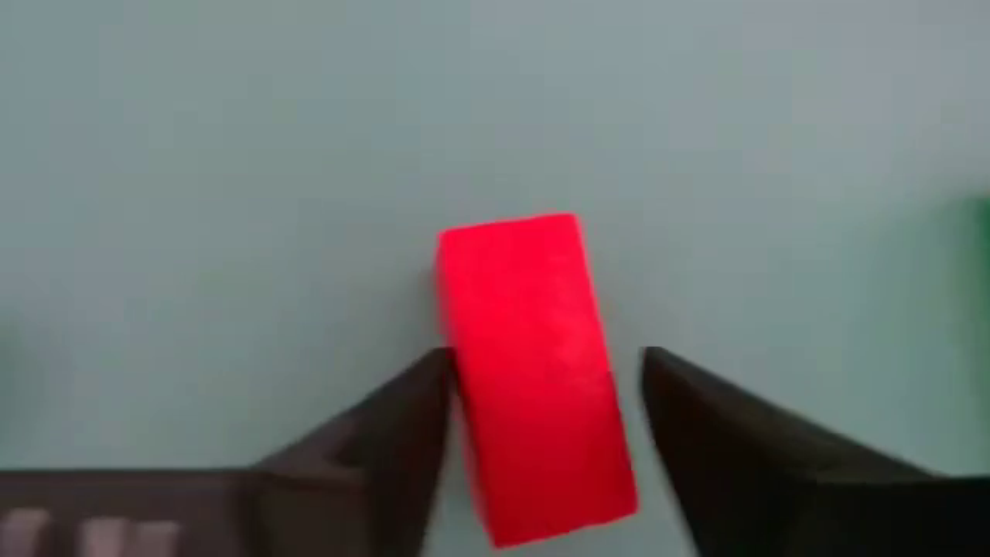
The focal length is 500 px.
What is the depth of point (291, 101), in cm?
13.0
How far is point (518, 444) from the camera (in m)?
0.090
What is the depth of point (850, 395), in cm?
13.9
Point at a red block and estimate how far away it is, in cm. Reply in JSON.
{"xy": [517, 296], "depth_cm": 9.4}
